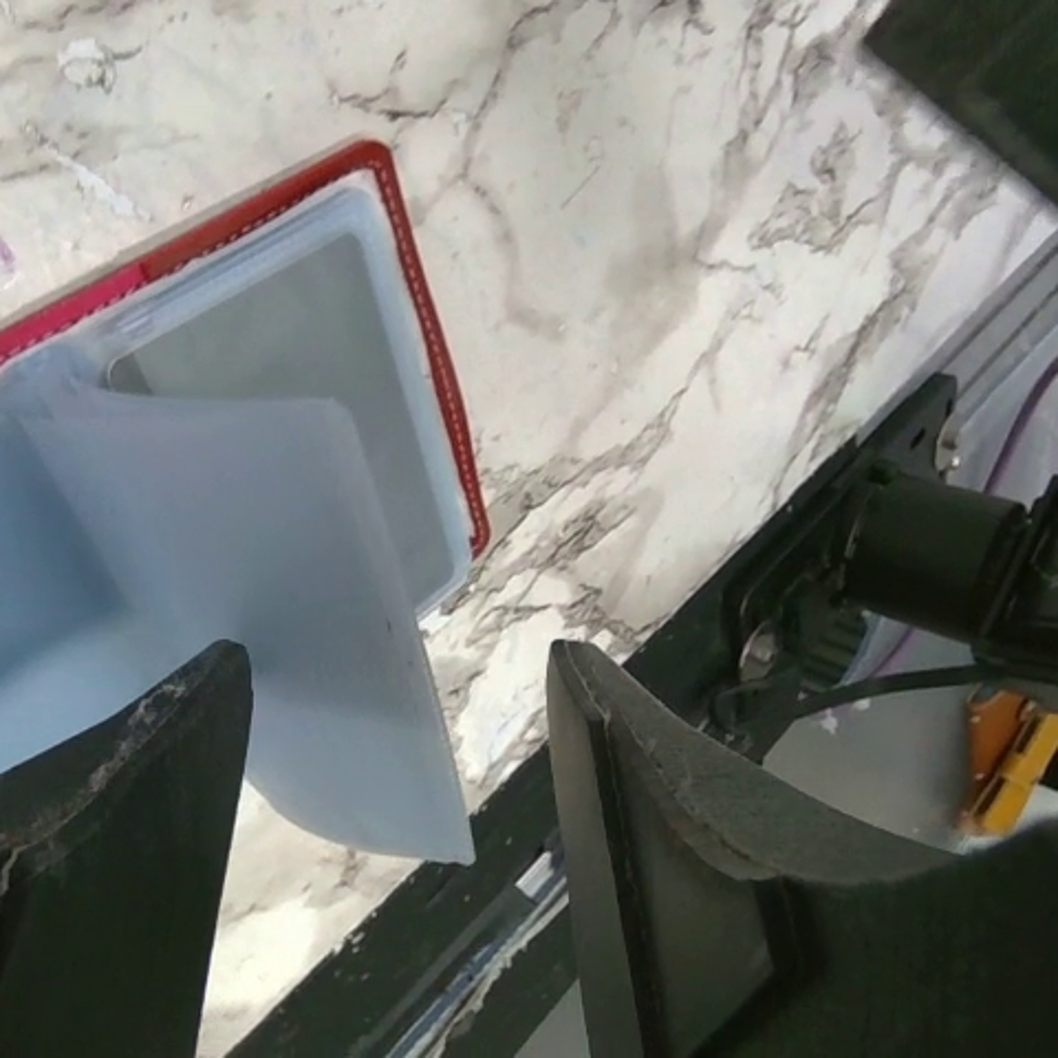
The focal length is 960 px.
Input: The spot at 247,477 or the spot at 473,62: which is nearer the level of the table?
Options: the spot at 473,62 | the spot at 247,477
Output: the spot at 473,62
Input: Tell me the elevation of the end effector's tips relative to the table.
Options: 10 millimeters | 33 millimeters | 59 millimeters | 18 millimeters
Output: 59 millimeters
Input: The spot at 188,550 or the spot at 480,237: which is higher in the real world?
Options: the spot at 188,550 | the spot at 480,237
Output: the spot at 188,550
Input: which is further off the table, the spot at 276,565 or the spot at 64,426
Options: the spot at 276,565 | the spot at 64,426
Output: the spot at 276,565
